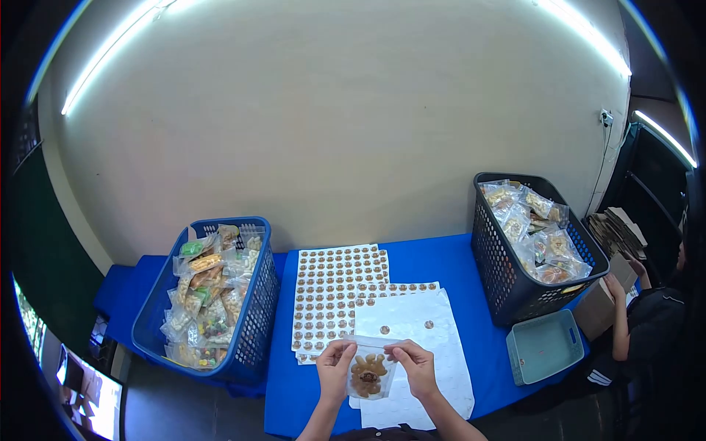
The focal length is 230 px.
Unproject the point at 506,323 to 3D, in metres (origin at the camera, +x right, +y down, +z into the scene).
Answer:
(0.533, 0.355, 0.612)

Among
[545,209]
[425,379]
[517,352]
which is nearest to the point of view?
[425,379]

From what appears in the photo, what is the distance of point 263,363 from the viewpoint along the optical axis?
0.580 m

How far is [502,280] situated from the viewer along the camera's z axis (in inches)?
22.75

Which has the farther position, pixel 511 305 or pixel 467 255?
pixel 467 255

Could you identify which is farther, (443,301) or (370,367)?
(443,301)

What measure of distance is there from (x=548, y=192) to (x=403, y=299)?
2.681 feet

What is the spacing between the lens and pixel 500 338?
0.615 m

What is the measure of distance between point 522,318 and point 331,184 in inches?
33.80

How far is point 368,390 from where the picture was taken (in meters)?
0.342

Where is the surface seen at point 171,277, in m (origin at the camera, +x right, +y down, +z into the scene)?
(-0.666, 0.194, 0.591)

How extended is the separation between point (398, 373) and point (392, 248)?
694mm

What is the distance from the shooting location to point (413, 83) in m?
0.645

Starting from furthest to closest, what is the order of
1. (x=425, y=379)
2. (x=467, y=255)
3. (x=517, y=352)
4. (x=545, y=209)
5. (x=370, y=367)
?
(x=467, y=255) > (x=545, y=209) > (x=517, y=352) > (x=370, y=367) > (x=425, y=379)

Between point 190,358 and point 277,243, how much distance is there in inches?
26.30

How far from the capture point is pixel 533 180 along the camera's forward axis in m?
0.782

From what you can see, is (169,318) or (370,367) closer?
(370,367)

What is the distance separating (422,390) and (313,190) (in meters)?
0.759

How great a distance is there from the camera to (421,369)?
294mm

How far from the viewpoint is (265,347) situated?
0.607 meters

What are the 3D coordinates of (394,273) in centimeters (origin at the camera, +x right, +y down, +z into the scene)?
(15.5, 20.2, 89.6)

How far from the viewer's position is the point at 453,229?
38.89 inches

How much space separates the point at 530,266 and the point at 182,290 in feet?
3.644
